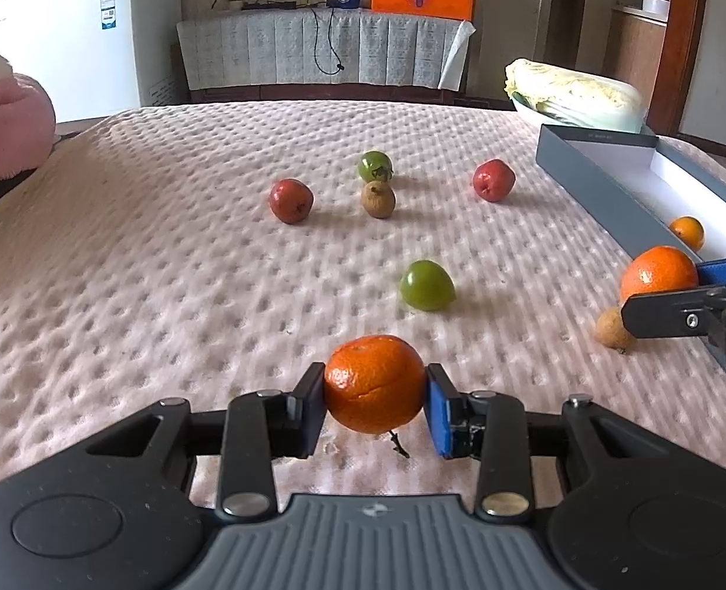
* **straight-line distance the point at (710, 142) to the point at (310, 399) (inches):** 127
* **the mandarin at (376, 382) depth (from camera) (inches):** 5
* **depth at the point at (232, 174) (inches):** 15
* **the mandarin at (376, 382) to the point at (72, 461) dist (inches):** 4
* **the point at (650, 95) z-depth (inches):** 94
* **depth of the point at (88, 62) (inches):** 53
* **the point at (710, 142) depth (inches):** 83
